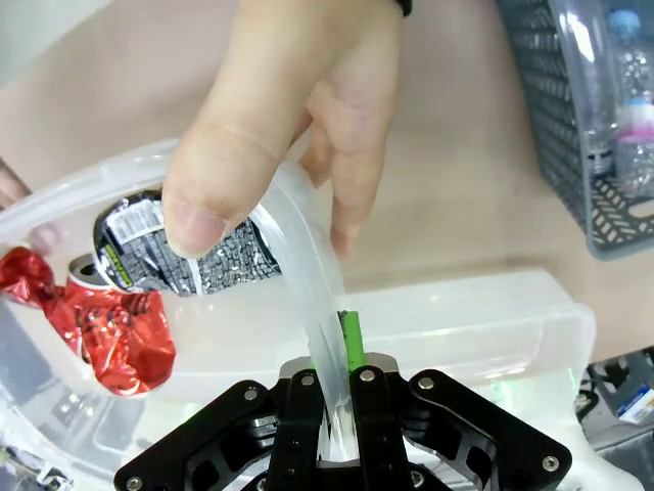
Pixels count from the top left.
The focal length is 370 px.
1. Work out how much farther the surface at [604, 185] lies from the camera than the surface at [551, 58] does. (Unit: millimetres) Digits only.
114
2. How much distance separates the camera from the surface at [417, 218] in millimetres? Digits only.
359
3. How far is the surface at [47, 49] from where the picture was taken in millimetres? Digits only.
297
